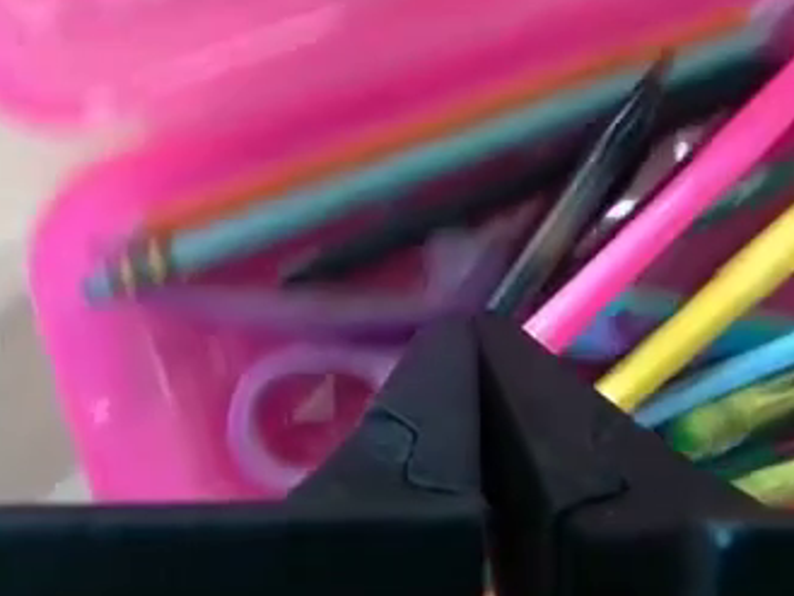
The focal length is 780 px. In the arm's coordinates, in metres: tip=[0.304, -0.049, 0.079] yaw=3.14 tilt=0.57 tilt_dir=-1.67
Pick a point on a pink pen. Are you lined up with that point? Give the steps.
Pink pen: pixel (754, 129)
Where the gripper would land: (431, 368)
Offset right in the image ~ 0.073 m
Offset up in the image ~ 0.053 m
Image right, in the arm's axes = (cos(yaw), sin(yaw)) = (cos(3.14), sin(3.14)) = (-1.000, 0.002)
Image up, in the arm's axes = (-sin(yaw), cos(yaw)) = (-0.002, -1.000)
Move = offset right * image right + offset up * image up = 0.073 * (-1.000, 0.002) + 0.053 * (-0.002, -1.000) = (-0.073, -0.053) m
Goal = tip + move = (0.304, -0.049) + (-0.073, -0.053) = (0.231, -0.102) m
Distance to move = sqrt((-0.073)**2 + (-0.053)**2) = 0.090 m
Lined up (within 0.02 m)? 0.090 >= 0.02, so no
